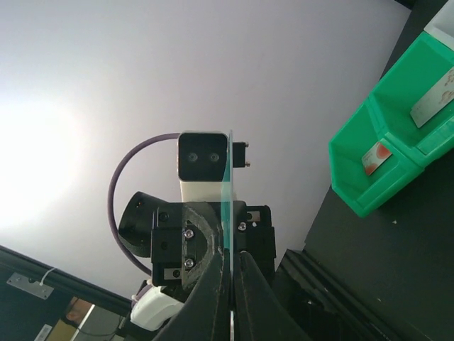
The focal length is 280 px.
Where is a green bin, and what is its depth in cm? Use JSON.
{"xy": [364, 192], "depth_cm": 43.9}
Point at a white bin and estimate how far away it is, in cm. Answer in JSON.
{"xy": [440, 28], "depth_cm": 40.3}
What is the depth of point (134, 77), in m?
0.68
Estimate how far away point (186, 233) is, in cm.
20.6
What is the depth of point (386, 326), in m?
0.35
